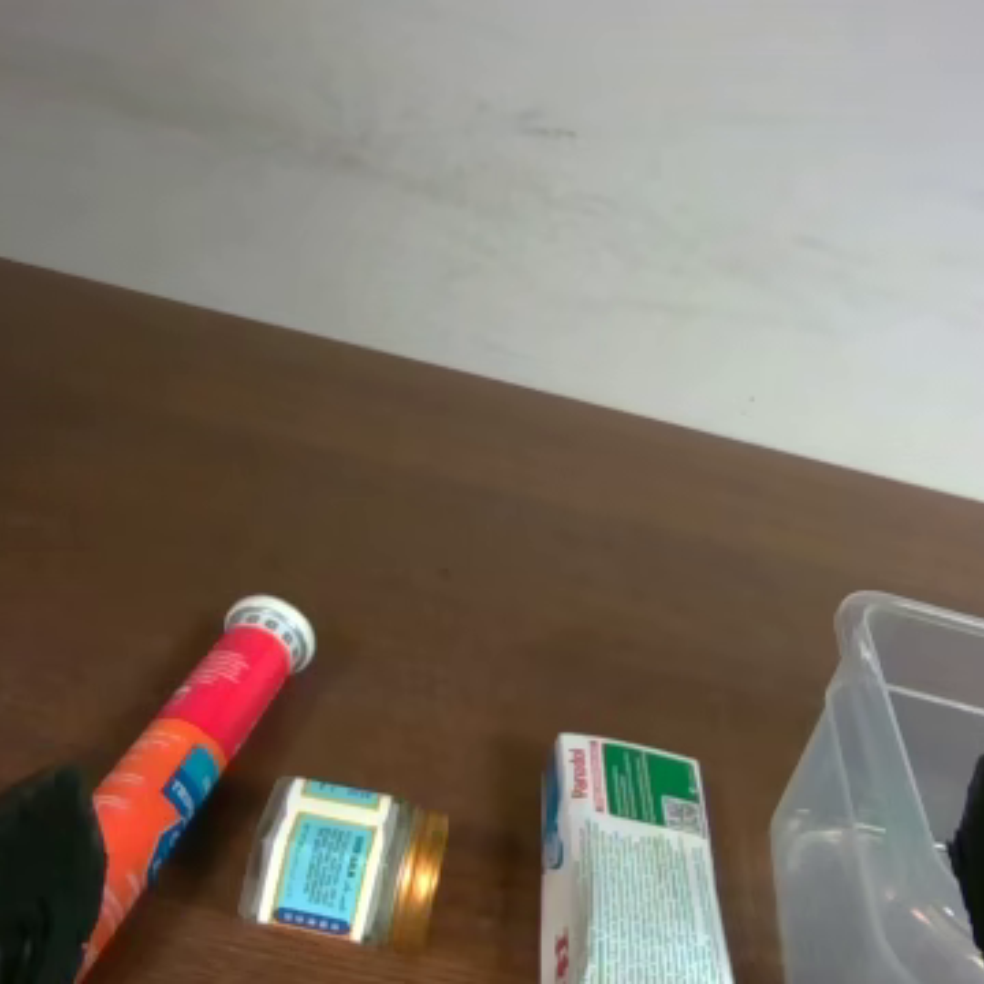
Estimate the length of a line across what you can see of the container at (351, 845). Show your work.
Physical size ≈ 5.0 cm
Edges: (255, 843), (436, 883)
Apparent size = √((436 - 255)² + (883 - 843)²) = 185 px
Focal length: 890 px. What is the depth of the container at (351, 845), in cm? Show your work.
Distance from the camera = focal length · physical size / apparent size = 890 · 5.0 / 185 = 24.1 cm
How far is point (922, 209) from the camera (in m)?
0.550
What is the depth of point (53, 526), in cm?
37.9
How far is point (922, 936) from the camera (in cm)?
20.0
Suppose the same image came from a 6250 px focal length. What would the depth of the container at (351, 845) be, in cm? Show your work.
Distance from the camera = focal length · physical size / apparent size = 6250 · 5.0 / 185 = 168.9 cm
